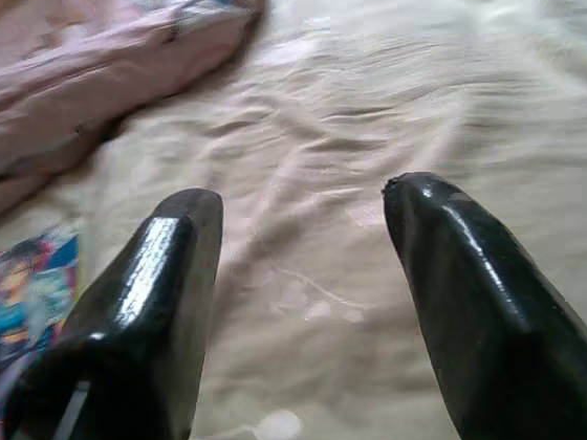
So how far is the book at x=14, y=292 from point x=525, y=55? 18.0 in.
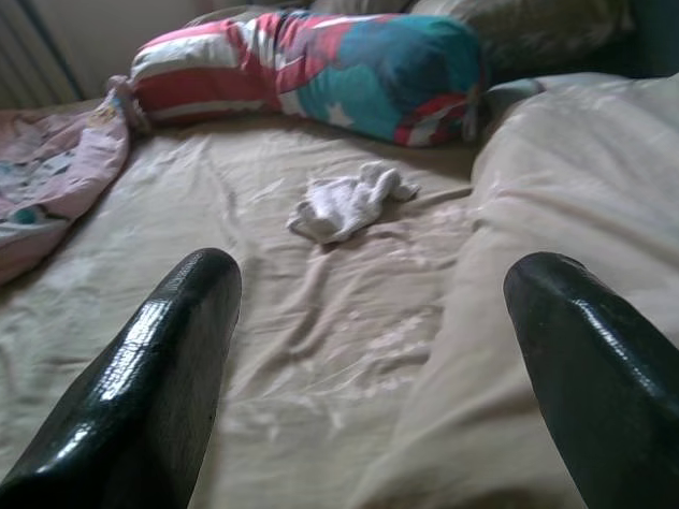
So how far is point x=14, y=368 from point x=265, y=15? 30.7 in.
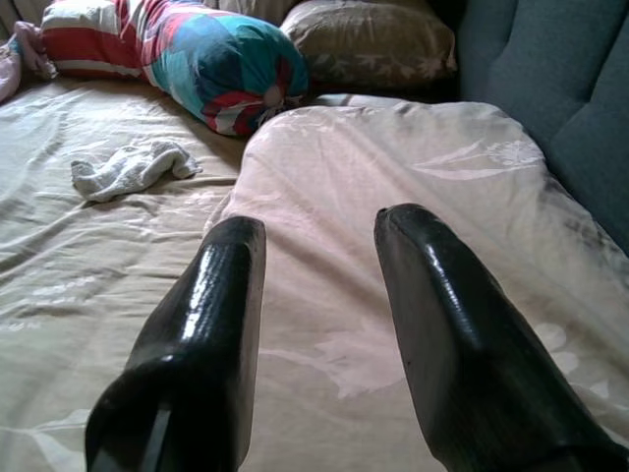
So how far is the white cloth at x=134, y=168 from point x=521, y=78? 22.9 in.
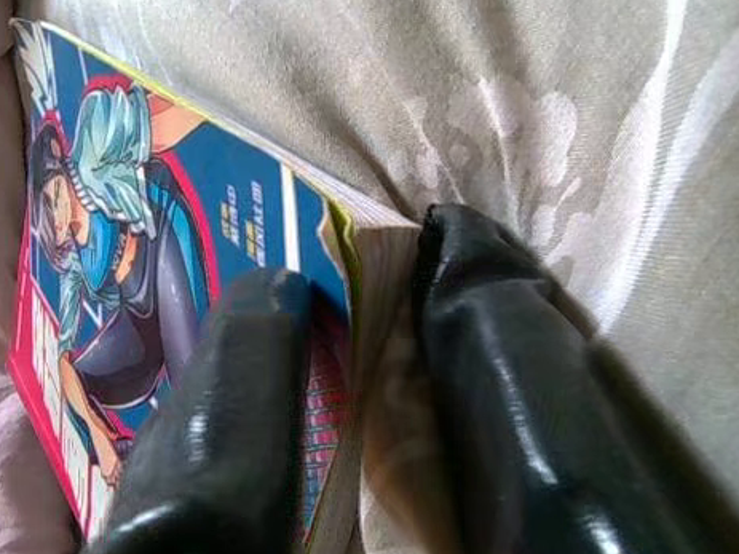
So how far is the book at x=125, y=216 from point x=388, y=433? 4.0 in.
